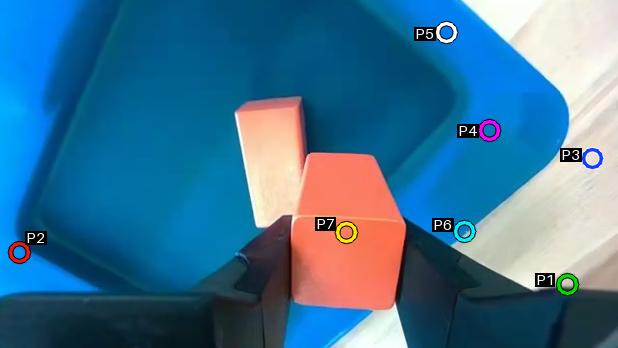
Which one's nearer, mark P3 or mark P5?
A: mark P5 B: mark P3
A
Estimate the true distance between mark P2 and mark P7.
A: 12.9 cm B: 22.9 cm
B
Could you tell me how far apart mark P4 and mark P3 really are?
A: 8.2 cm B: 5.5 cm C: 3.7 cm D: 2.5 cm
A
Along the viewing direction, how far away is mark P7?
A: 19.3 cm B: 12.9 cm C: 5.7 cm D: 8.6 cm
D
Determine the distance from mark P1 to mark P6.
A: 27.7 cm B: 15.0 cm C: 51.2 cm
B
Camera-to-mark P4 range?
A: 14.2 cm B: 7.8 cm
A
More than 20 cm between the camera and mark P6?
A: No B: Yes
A
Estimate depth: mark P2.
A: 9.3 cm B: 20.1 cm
B
